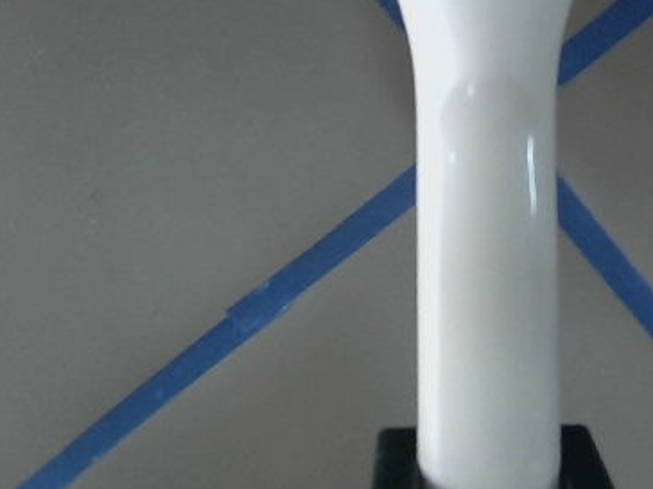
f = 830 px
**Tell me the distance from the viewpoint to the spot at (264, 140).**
0.246 metres

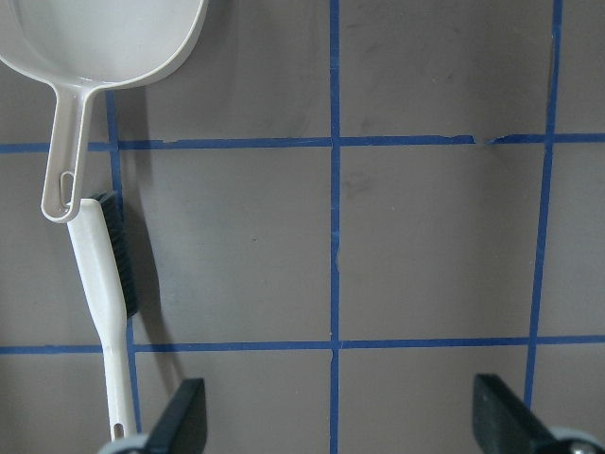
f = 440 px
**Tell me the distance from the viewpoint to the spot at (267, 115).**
0.477 metres

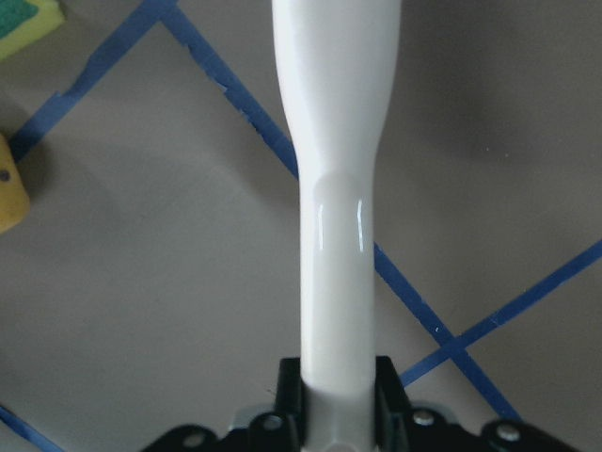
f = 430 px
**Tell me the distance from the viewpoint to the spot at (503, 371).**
0.260 metres

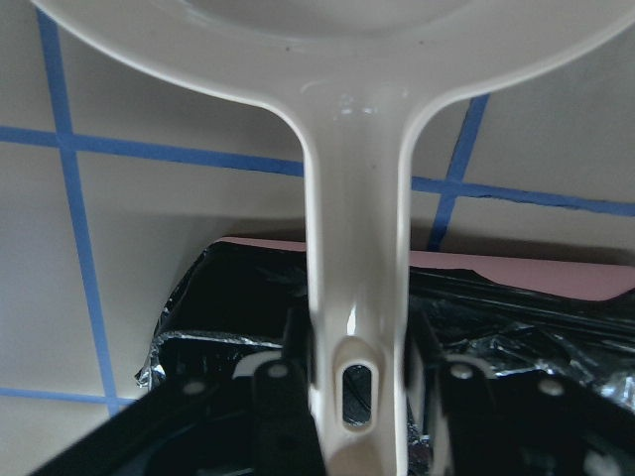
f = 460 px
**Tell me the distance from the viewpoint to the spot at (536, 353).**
0.235 metres

